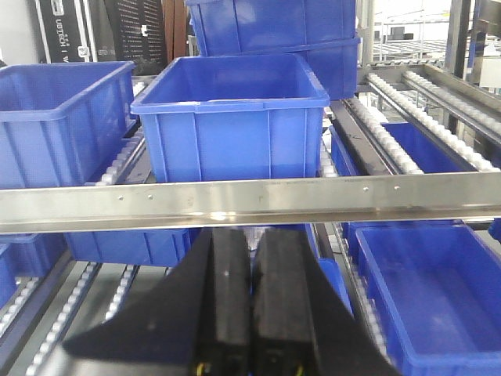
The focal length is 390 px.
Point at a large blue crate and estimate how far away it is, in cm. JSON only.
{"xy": [230, 27], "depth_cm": 106.7}
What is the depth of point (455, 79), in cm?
136.3
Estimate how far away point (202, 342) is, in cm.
7.2
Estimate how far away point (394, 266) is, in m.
1.305
